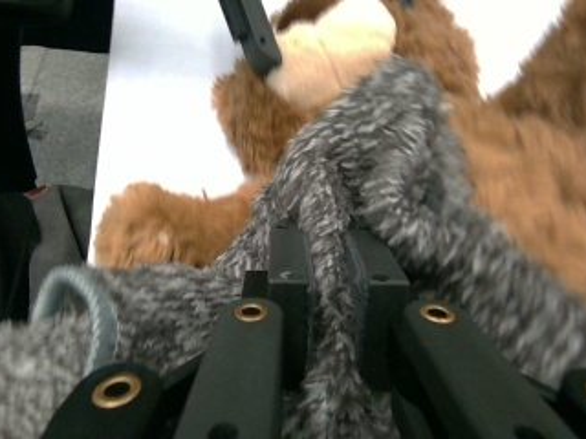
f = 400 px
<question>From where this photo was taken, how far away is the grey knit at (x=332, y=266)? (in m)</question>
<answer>0.090 metres from the camera.</answer>
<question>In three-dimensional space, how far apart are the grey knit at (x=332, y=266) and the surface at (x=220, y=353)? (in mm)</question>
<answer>They're about 37 millimetres apart.</answer>
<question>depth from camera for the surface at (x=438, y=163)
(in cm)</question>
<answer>Roughly 10.9 centimetres from the viewpoint.</answer>
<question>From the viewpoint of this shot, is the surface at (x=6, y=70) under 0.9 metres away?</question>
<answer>yep</answer>
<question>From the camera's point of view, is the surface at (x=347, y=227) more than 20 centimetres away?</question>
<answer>nope</answer>
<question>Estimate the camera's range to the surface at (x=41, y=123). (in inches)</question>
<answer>It's roughly 48.4 inches from the lens.</answer>
